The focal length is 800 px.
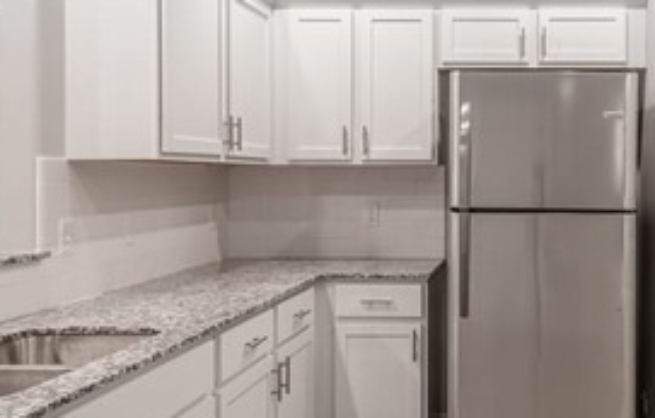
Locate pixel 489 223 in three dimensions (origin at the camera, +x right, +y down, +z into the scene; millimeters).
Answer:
(686, 61, 3298)

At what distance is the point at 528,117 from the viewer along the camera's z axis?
3.25 meters

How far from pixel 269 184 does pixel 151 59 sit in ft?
5.30

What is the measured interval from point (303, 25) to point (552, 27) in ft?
4.01

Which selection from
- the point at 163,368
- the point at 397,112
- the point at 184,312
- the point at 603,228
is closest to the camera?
the point at 163,368

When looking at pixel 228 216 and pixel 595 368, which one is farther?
pixel 228 216

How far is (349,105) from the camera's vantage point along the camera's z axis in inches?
157

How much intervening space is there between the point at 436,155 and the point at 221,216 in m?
1.21

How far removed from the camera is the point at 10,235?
2734 millimetres

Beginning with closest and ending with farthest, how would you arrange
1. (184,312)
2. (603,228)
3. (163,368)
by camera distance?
(163,368)
(184,312)
(603,228)

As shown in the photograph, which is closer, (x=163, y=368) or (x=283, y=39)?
(x=163, y=368)

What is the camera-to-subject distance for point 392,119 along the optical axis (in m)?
3.94

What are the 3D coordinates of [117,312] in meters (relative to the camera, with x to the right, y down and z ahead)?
(-0.63, 0.32, 2.64)

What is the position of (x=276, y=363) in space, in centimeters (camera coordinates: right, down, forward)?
(-17, 57, 305)

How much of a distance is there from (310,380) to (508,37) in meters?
1.87

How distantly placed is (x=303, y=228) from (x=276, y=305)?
1.33 meters

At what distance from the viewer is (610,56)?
3676 millimetres

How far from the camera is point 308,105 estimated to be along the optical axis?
402 centimetres

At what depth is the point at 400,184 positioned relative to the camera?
425cm

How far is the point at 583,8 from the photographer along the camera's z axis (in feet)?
12.2

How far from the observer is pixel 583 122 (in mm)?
3196

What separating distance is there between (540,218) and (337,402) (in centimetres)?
123

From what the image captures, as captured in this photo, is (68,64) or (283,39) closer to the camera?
(68,64)
